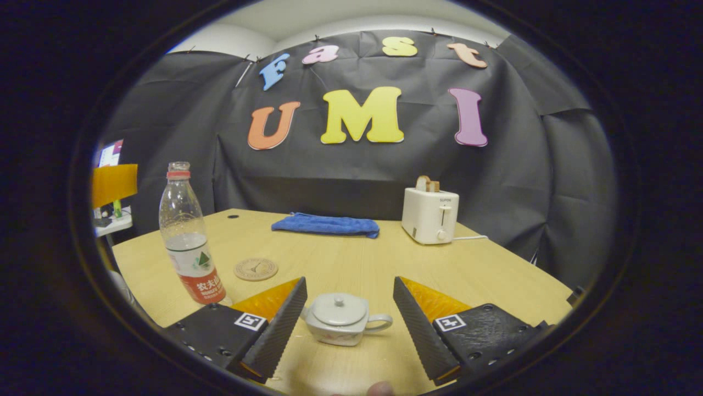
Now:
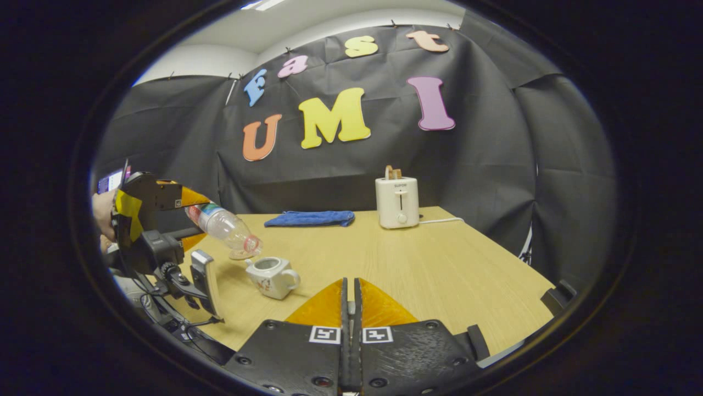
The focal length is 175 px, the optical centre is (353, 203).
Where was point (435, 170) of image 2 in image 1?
[459, 186]
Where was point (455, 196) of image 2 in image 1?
[474, 213]
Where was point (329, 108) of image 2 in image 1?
[360, 103]
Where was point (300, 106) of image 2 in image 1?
[325, 97]
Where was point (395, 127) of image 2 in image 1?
[430, 135]
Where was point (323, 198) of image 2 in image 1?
[338, 202]
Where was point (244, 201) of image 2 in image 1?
[240, 194]
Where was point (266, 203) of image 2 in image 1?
[268, 199]
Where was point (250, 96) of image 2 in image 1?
[266, 80]
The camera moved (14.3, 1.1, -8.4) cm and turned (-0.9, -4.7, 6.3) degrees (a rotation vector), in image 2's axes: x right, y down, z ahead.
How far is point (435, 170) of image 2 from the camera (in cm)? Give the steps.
In image 1: (459, 186)
Lens distortion: too large to triangulate
Depth ≈ 65.8 cm
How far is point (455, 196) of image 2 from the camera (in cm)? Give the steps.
In image 1: (474, 213)
Lens distortion: too large to triangulate
Depth ≈ 64.5 cm
